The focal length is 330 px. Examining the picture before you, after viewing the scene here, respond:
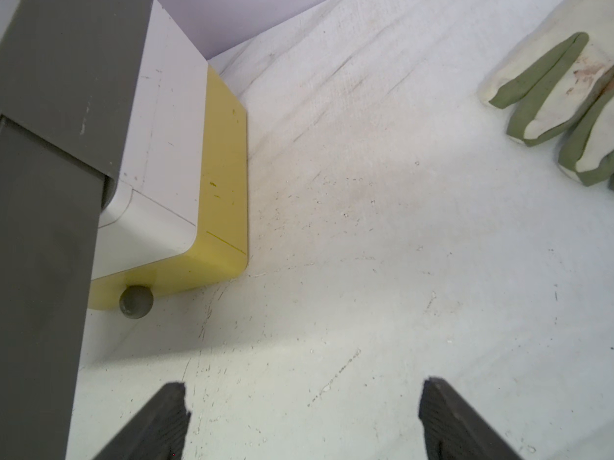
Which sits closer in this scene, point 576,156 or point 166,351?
point 576,156

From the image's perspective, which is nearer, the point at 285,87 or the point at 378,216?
the point at 378,216

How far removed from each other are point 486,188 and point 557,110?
7.1 centimetres

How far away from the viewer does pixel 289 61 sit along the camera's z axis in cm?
39.1

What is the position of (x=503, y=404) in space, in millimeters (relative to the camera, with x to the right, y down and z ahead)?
(118, 98, 208)

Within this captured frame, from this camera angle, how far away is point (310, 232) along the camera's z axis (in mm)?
301

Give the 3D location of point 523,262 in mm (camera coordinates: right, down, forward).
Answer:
(146, 20, 228)

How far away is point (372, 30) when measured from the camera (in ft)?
1.16

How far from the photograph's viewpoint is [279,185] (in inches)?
13.14

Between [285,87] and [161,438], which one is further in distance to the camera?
[285,87]

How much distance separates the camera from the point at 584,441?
0.621 ft

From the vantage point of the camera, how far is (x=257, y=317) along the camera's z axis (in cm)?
29.4

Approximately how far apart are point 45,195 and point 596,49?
0.37m

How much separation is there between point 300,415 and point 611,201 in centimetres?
25.3

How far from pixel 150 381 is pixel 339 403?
0.19 meters

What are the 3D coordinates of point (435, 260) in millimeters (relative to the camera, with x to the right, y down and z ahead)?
(96, 21, 251)

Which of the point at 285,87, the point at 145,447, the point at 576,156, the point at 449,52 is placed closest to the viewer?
the point at 145,447

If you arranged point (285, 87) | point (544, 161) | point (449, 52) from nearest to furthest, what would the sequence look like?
point (544, 161) → point (449, 52) → point (285, 87)

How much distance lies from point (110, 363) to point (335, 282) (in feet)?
0.82

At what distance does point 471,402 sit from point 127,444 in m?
0.21

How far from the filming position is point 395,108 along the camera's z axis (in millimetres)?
309

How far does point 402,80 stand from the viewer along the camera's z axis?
31.6 cm

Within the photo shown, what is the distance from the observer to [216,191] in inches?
11.63
